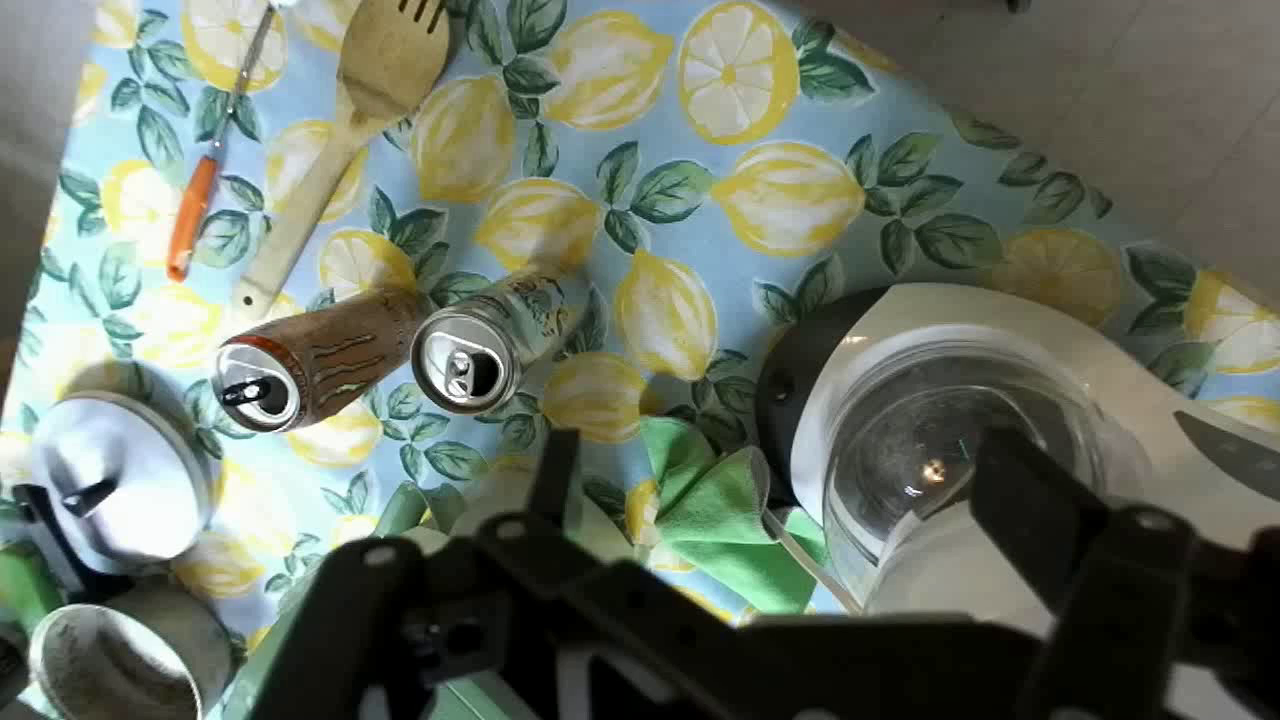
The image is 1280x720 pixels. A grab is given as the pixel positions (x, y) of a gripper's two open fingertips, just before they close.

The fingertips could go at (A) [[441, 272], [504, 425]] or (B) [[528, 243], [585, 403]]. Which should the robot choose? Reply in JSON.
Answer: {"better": "A", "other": "misses"}

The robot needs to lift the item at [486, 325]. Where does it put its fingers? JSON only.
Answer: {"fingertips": [[437, 288], [528, 406]]}

